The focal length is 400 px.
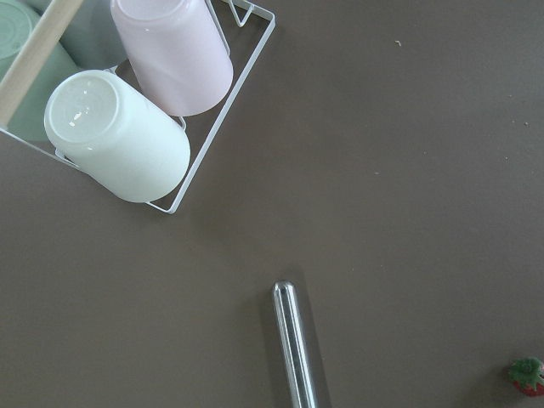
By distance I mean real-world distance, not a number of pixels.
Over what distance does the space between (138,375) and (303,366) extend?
0.154 metres

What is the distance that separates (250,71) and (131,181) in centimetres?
19.7

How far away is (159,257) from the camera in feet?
1.253

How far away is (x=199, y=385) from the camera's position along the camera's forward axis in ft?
1.194

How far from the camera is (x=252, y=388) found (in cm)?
36.2

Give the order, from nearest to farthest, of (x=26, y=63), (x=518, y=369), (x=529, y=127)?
1. (x=26, y=63)
2. (x=518, y=369)
3. (x=529, y=127)

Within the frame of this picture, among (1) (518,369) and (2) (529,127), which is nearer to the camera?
(1) (518,369)

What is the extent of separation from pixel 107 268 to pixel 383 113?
31.1 centimetres

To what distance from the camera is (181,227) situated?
0.385 meters

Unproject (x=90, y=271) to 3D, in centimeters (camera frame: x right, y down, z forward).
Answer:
(-17.6, 6.3, 38.2)

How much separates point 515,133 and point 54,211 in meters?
0.460

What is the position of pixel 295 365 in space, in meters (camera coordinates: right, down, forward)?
(0.020, 0.142, 0.350)

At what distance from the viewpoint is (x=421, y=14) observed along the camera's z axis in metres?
0.408

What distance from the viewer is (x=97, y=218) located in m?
0.389

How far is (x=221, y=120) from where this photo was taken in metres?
0.398

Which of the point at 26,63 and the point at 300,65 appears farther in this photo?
the point at 300,65

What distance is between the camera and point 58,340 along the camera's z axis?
0.374 meters

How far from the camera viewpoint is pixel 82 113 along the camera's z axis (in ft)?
0.765

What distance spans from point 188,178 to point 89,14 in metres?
0.162

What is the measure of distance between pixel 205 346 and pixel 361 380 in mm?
147

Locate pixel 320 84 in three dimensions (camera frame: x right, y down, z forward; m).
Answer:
(0.048, -0.123, 0.401)

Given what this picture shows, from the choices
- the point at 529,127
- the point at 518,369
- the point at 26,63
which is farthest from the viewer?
the point at 529,127

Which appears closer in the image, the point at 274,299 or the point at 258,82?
the point at 274,299
